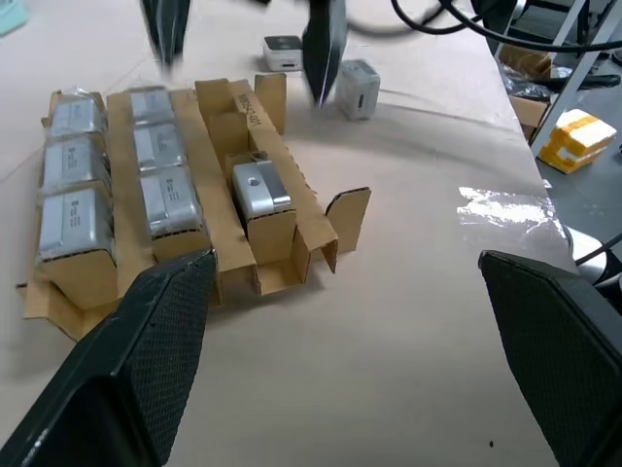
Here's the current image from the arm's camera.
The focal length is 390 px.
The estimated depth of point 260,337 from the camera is 19.0 centimeters.
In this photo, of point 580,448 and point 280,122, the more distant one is point 280,122.
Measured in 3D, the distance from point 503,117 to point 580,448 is 36.2 centimeters.
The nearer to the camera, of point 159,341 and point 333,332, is point 159,341.
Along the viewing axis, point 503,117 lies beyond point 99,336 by 30.1 centimeters.
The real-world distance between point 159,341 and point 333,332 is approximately 13.6 centimeters.
